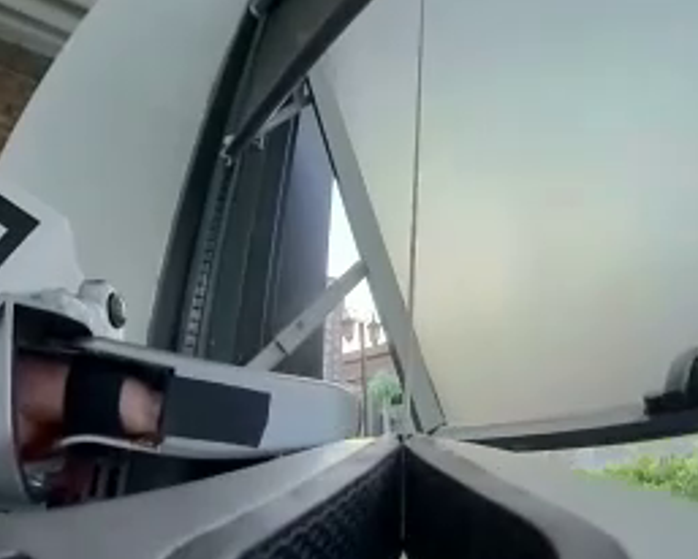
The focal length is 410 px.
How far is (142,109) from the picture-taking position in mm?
569

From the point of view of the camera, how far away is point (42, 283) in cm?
12.6

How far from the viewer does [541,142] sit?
43.1 cm

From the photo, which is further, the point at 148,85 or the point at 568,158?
the point at 148,85

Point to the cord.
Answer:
(416, 188)

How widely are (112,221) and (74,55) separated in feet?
0.914

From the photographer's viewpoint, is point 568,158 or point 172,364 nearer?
point 172,364

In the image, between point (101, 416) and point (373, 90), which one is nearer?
point (101, 416)

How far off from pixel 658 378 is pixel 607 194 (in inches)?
8.17

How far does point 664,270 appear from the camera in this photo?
0.346 m

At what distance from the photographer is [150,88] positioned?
585 millimetres

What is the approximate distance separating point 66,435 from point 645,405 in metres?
0.471

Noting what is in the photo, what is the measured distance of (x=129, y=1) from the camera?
1.951ft

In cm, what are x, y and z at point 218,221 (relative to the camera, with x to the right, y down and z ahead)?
(-16.7, -7.2, 51.5)

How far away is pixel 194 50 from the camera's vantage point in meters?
0.648

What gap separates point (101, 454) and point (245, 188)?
18.71 inches

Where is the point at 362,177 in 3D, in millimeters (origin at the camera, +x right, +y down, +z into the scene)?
(20, -167, 661)

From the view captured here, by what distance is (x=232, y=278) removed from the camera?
20.02 inches
